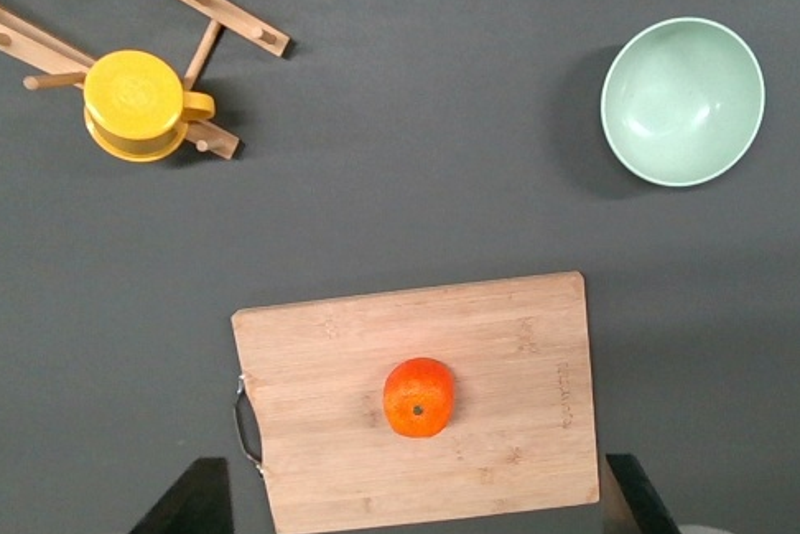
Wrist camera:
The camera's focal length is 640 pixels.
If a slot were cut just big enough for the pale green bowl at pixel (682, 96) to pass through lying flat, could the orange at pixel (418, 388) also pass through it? yes
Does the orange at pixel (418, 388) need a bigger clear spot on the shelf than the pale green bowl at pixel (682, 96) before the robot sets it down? no
